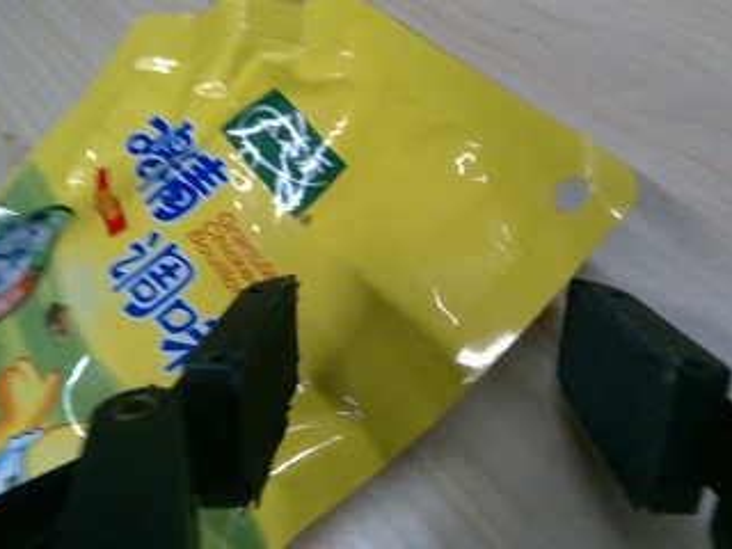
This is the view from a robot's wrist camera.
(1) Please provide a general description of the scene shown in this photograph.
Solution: A shiny yellow packet with blue Chinese characters and a green logo lies on a pale surface with a wood-grain pattern. Two black gripper fingers extend into the view from the lower part of the image, with a corner of the packet between them. The image is slightly blurry, and light reflects off the packaging.
(2) Point [449, 234] and point [348, 147]: which of them is farther from the lens? Answer in a sentence.
Solution: Point [348, 147] is further away.
(3) how far is point [348, 147] from the pouch at [332, 229] in real life
Answer in a sentence.
Solution: I get 2 cm.
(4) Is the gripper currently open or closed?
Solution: The gripper is open.
(5) Please report the distance between the lens and the pouch at [332, 229]. Answer in a sentence.
Solution: I'd estimate 12 cm.
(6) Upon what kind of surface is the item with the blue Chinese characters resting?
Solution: It is resting on a pale surface with a wood-grain pattern.
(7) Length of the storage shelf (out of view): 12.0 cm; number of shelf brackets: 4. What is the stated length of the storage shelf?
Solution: 12.0 cm
(8) Let me know the depth of point [415, 438]. Tell me briefly.
Solution: Roughly 11 cm from the viewpoint.
